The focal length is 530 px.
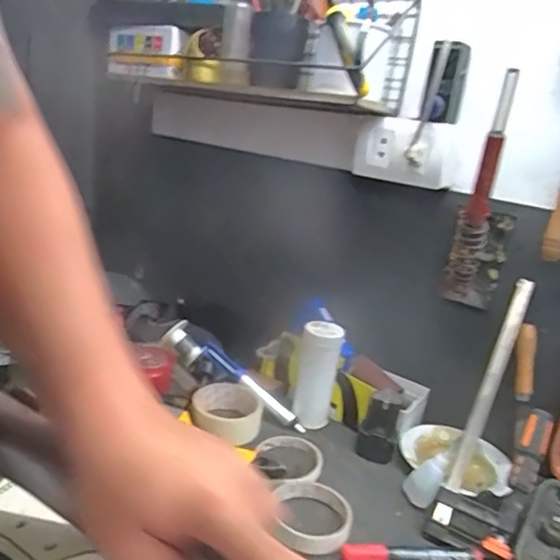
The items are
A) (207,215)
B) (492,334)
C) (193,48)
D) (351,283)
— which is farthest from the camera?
(207,215)

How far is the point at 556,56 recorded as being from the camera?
0.623m

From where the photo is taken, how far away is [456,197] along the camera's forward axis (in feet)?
2.222

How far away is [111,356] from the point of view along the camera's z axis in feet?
1.133

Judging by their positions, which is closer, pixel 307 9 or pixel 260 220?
pixel 307 9

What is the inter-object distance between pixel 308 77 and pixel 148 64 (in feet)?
0.764

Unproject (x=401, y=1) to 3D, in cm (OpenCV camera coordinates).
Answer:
(15.2, -35.0, 68.0)

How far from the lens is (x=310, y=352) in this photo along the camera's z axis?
735 millimetres

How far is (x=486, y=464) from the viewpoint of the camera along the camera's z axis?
2.201 feet

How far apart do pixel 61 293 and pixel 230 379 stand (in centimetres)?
40.7

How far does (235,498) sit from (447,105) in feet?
1.720

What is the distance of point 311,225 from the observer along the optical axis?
85.5 centimetres

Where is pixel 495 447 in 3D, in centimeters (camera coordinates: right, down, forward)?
(28.1, 21.8, 68.4)

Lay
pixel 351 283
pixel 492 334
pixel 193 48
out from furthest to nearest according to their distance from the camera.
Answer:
1. pixel 351 283
2. pixel 193 48
3. pixel 492 334

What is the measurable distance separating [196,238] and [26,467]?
0.624 meters

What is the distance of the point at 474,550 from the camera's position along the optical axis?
51.4cm

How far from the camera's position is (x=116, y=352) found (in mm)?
352

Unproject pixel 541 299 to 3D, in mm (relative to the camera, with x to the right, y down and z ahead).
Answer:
(327, 24, 665)

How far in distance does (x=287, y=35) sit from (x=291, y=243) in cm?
31.5

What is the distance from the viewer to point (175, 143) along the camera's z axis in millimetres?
949

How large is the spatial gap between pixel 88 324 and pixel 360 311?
21.51 inches

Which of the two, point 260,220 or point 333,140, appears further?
point 260,220
